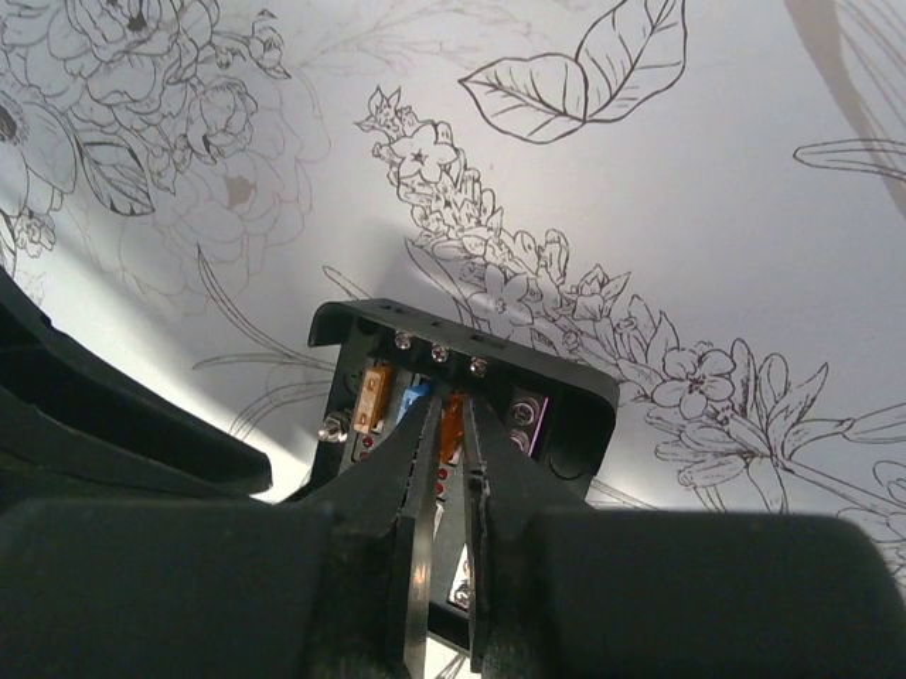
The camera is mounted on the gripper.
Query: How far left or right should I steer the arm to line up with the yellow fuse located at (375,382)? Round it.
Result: Just about 0.02 m to the left.
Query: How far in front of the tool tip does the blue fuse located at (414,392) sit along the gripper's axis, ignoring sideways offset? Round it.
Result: That'd be 0.01 m.
